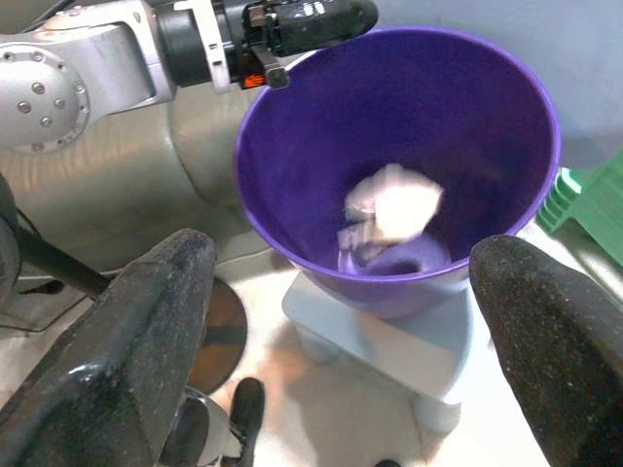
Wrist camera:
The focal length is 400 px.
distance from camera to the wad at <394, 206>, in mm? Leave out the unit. 528
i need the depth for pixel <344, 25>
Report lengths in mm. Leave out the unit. 249
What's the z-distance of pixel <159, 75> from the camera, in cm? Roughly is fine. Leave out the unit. 23
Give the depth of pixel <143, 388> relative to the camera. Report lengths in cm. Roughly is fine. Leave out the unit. 6
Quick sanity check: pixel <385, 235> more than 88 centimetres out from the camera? No.
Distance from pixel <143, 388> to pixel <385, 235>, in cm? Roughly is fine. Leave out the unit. 49
